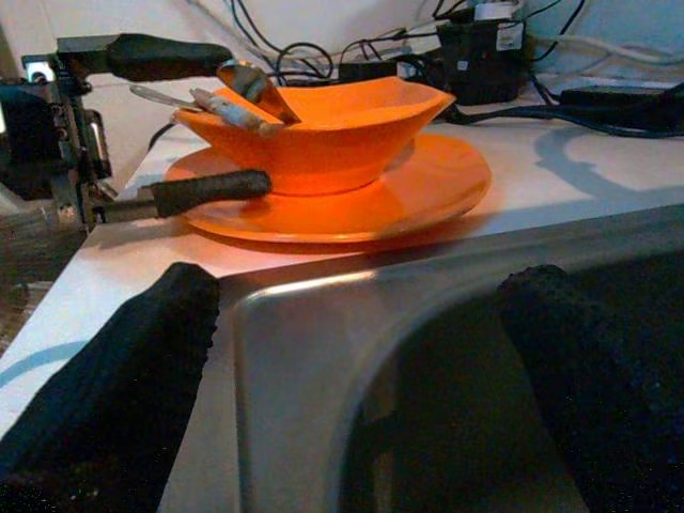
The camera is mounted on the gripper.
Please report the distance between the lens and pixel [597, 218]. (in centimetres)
~23.7 cm
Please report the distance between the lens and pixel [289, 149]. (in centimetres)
~22.6 cm
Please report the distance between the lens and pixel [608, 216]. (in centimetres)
~23.8 cm
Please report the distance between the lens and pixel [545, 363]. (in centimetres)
~8.1 cm
